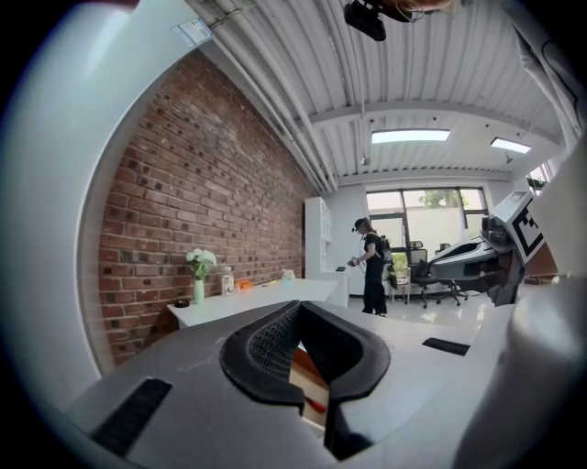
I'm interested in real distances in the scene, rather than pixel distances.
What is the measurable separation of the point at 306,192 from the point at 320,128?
3.716 ft

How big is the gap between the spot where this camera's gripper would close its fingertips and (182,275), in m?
0.808

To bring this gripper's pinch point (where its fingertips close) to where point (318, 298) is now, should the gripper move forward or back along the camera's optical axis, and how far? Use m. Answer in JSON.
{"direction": "forward", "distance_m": 0.724}

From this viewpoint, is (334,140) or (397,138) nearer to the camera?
(397,138)

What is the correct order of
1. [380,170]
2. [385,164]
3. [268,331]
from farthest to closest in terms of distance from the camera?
[380,170] > [385,164] > [268,331]

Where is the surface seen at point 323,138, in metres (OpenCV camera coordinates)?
(0.444, -1.601, 2.065)

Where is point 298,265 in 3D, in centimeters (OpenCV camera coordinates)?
(2.3, 47.1, 200.6)

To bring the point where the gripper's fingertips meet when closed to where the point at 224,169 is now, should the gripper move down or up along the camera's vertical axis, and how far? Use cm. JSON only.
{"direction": "up", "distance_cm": 51.0}

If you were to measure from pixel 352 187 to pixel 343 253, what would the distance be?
5.300 feet

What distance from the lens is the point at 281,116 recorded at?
1349 millimetres

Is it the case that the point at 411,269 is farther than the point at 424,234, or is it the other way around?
the point at 424,234

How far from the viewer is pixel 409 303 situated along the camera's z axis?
2.014 metres

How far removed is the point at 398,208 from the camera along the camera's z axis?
295.8 centimetres

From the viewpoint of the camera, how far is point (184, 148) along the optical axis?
23.64 inches

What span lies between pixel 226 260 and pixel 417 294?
3.423 meters

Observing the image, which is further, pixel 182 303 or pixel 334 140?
pixel 334 140

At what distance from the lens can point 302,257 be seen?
214.8 cm

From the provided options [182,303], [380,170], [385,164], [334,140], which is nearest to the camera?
[182,303]

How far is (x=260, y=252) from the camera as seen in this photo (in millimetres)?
1233

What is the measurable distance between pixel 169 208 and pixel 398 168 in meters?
3.932

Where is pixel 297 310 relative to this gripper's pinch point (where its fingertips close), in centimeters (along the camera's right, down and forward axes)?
(-0.7, 0.5, -1.2)

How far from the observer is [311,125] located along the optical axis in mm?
1432

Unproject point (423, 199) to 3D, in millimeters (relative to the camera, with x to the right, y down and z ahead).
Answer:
(3185, -861, 2745)

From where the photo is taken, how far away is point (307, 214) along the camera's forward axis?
2.180m

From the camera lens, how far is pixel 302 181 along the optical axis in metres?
2.354

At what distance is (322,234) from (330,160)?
1.637 metres

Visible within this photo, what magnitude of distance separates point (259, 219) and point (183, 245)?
703 mm
